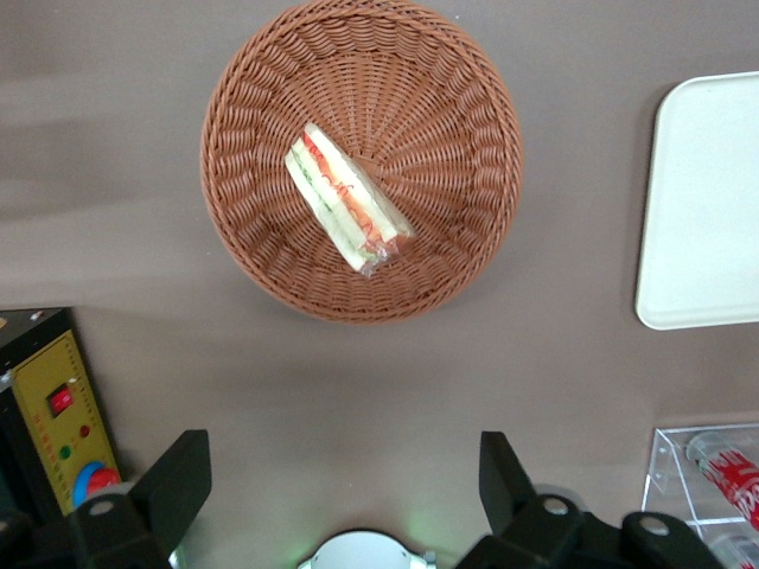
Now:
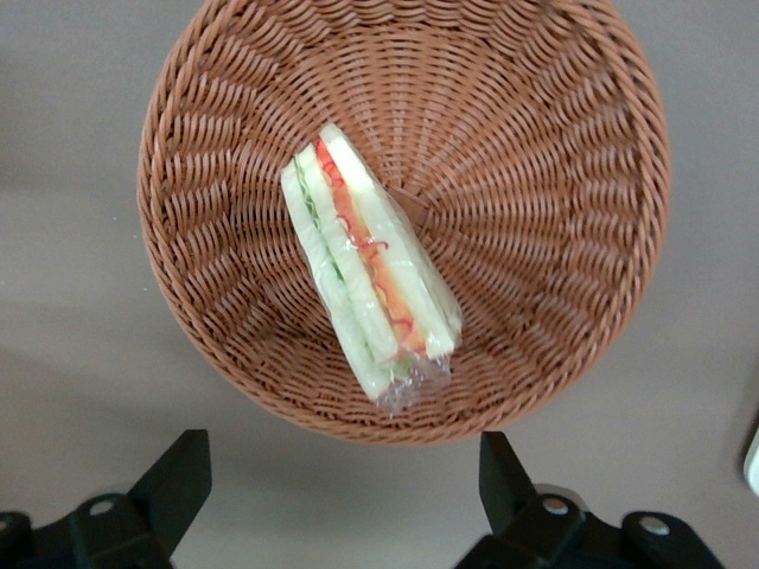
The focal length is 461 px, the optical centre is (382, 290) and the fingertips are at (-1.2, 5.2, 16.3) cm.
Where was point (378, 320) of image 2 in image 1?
[353, 227]
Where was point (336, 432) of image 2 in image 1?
[347, 319]
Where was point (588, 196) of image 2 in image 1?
[479, 138]
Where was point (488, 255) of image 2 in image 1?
[424, 188]
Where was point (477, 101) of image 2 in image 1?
[397, 92]
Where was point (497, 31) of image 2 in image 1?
[400, 48]
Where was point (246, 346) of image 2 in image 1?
[281, 274]
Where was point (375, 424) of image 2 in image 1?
[371, 311]
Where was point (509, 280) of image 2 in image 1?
[442, 203]
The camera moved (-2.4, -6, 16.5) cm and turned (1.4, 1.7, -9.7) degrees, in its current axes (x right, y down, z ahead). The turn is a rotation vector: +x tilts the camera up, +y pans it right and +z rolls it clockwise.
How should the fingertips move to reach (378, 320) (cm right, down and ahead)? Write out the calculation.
In image 1: (353, 227)
Lens distortion: small
With the camera's turn undone = (353, 227) rotated by (-1.4, -1.7, 9.7) degrees = (349, 233)
Disparity in y = 233 - 320 = -87 px
Pixels from centre = 233 - 290 = -57 px
Depth = (focal length * move down - pixels from centre * move ahead) / disparity = (461 * (-6) - (-57) * 16.5) / (-87) = (-2766 - (-940.5)) / (-87) = -1825.5 / (-87) = 21.0 cm
Right of the camera = (x - centre x) * depth / focal length = (378 - 382) * 21.0 / 461 = -0.2 cm
Down from the camera = (y - centre y) * depth / focal length = (320 - 290) * 21.0 / 461 = 1.4 cm
From the fingertips = (right, down, depth) - fingertips = (-0.2, 1.4, 21.0) - (-1.2, 5.2, 16.3) = (1.0, -3.8, 4.7) cm
Between the fingers? no
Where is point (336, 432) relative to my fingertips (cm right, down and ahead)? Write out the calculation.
In image 1: (347, 319)
Lens distortion: small
With the camera's turn undone = (347, 319) rotated by (-1.4, -1.7, 9.7) degrees = (328, 323)
Disparity in y = 323 - 432 = -109 px
Pixels from centre = 323 - 290 = 33 px
Depth = (focal length * move down - pixels from centre * move ahead) / disparity = (461 * (-6) - 33 * 16.5) / (-109) = (-2766 - 544.5) / (-109) = -3310.5 / (-109) = 30.4 cm
Right of the camera = (x - centre x) * depth / focal length = (336 - 382) * 30.4 / 461 = -3.0 cm
Down from the camera = (y - centre y) * depth / focal length = (432 - 290) * 30.4 / 461 = 9.4 cm
From the fingertips = (right, down, depth) - fingertips = (-3.0, 9.4, 30.4) - (-1.2, 5.2, 16.3) = (-1.8, 4.2, 14.1) cm
Between the fingers? no
